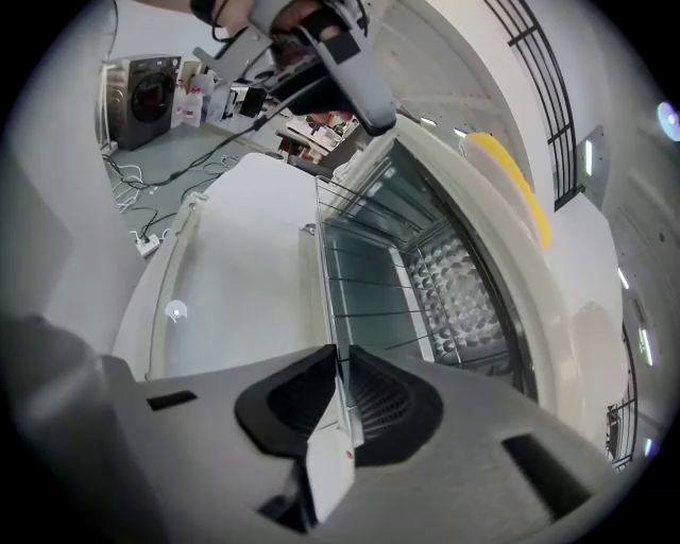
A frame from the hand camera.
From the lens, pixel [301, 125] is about 1.433 m away.
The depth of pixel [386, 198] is 0.256 m.
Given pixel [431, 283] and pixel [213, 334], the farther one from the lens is pixel [431, 283].
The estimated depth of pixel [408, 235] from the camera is 0.364 m.
